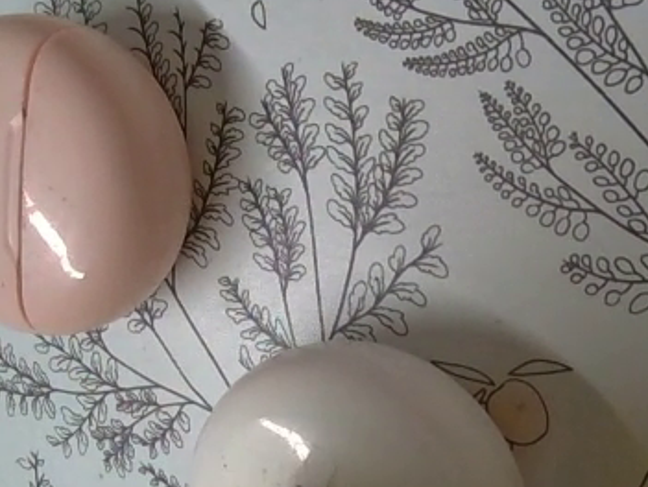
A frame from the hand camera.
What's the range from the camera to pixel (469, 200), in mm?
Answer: 97 millimeters
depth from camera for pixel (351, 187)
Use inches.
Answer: 4.2 inches
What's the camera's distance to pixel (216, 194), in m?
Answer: 0.118 meters
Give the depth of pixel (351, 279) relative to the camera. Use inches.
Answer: 4.2 inches
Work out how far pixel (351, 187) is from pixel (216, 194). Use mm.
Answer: 24 millimeters
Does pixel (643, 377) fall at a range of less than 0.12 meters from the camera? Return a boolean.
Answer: true
